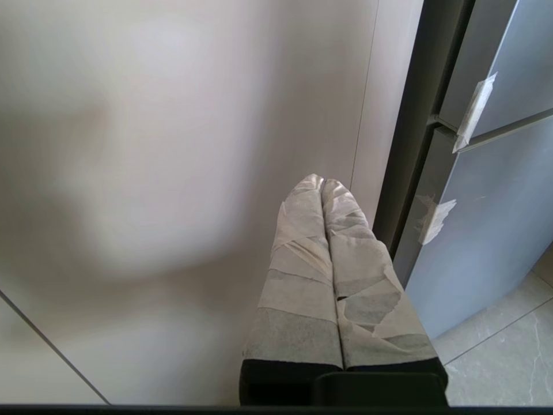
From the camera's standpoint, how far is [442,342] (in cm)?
111.5

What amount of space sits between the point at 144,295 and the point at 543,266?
4.394 feet

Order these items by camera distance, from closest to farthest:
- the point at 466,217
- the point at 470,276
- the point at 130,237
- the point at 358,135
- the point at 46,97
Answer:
1. the point at 46,97
2. the point at 130,237
3. the point at 358,135
4. the point at 466,217
5. the point at 470,276

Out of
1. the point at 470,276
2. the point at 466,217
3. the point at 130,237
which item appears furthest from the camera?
the point at 470,276

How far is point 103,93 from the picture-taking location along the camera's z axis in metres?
0.329

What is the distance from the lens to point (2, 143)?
0.318m

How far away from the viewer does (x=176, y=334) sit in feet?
2.009

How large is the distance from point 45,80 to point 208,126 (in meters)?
0.144

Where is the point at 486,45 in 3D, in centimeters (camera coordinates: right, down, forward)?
(23.0, -17.8, 41.1)

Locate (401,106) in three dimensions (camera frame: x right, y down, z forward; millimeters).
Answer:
(181, -148, 550)

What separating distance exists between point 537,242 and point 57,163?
1.069 m

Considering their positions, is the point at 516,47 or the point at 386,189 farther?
the point at 386,189

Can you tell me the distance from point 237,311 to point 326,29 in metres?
0.460

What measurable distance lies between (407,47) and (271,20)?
0.191 metres

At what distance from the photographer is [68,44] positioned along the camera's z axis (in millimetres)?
295

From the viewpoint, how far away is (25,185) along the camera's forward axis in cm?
34.9

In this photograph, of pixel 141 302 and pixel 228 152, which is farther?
pixel 141 302

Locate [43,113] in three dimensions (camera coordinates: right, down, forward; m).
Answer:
(-0.192, -0.078, 0.318)

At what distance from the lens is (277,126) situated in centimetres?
43.7

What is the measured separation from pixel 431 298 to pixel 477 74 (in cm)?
54.0

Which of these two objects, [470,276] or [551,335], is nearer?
[470,276]

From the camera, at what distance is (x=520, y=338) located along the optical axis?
3.675 feet

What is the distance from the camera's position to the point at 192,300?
0.570m
